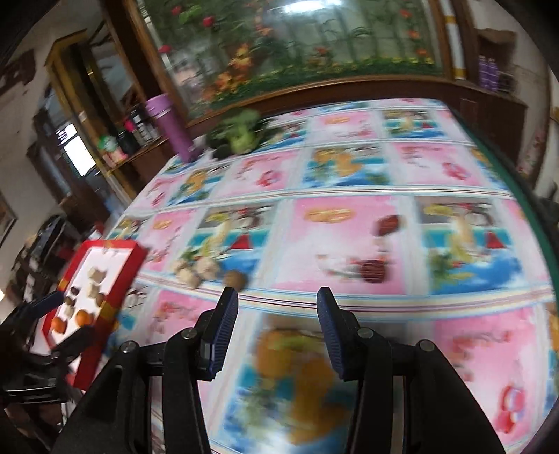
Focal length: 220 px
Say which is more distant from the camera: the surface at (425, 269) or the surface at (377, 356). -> the surface at (425, 269)
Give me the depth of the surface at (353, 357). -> 66 mm
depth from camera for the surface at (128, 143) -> 1332 mm
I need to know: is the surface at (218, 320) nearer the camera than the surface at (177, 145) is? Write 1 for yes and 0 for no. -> 1
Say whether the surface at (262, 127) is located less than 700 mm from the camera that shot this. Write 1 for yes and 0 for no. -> 1
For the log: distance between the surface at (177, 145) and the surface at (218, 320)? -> 567 mm
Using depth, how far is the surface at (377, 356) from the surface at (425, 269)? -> 135 mm
